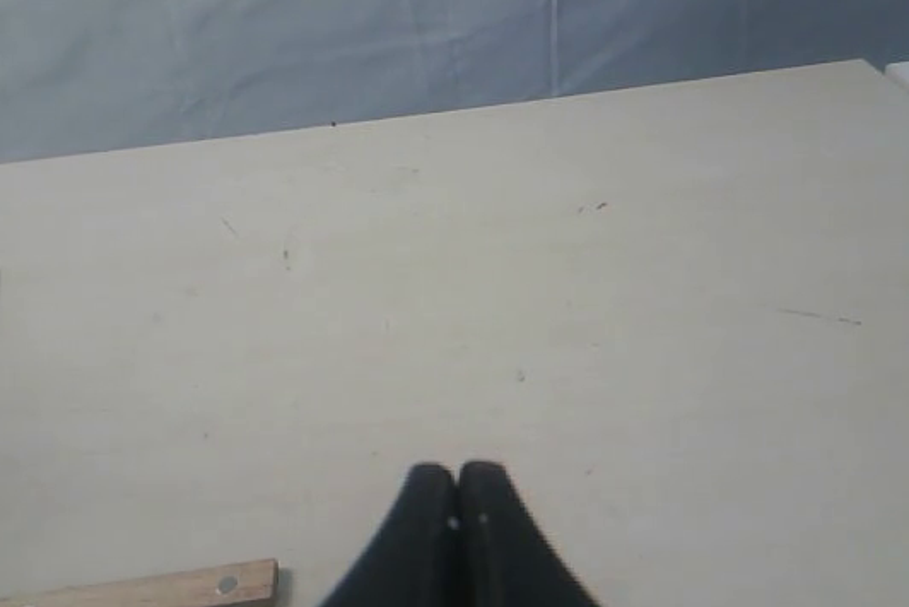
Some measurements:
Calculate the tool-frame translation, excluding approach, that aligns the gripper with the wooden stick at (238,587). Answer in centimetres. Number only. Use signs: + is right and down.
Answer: -8.3, 14.2
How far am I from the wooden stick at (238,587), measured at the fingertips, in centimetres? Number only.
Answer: 23.3
